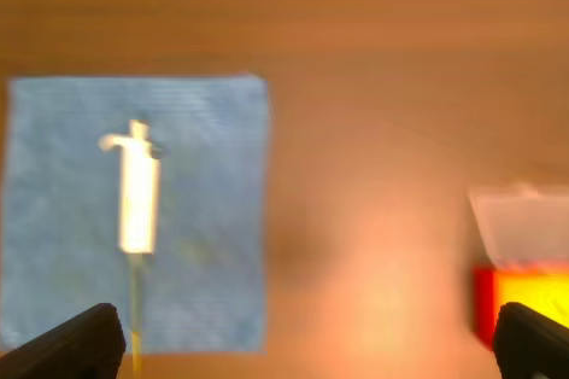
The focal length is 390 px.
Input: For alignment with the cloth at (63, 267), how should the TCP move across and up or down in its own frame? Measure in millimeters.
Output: Go 275mm left and 198mm down.
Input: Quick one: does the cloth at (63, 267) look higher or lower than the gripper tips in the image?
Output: The cloth at (63, 267) is higher in the image.
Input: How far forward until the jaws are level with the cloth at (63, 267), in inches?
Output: Roughly 9.9in ahead of the tips.
